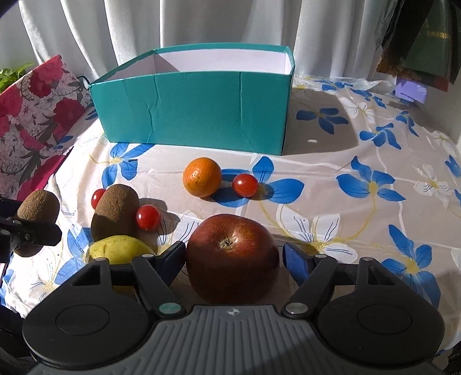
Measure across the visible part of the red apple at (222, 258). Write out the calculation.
True span ≈ 5.6 cm
Endpoints: (185, 258), (279, 260)
Span in the image = √((279 − 185)² + (260 − 258)²) = 94 px
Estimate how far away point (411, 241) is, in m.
0.18
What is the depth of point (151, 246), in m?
0.19
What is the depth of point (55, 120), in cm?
33.5
